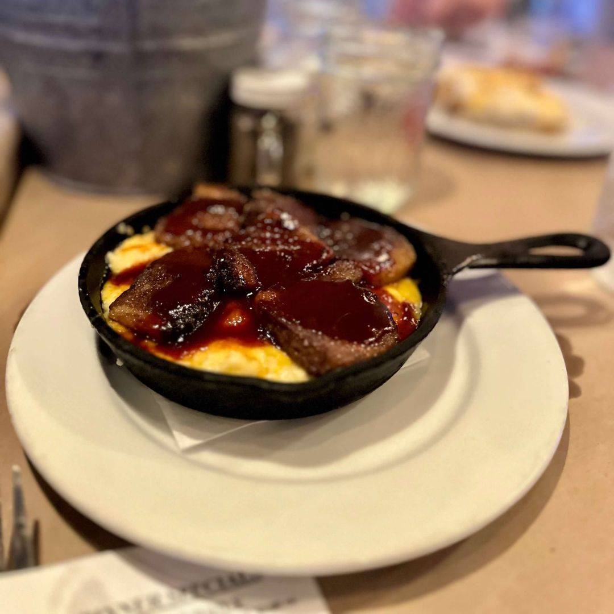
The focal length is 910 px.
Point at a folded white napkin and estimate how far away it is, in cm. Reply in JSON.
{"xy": [215, 424], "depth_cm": 40.6}
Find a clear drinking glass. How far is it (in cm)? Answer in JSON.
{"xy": [373, 112], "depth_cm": 66.3}
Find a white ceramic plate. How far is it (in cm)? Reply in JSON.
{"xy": [299, 465], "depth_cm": 39.4}
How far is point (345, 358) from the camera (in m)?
0.392
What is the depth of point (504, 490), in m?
0.374
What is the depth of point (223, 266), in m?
0.433
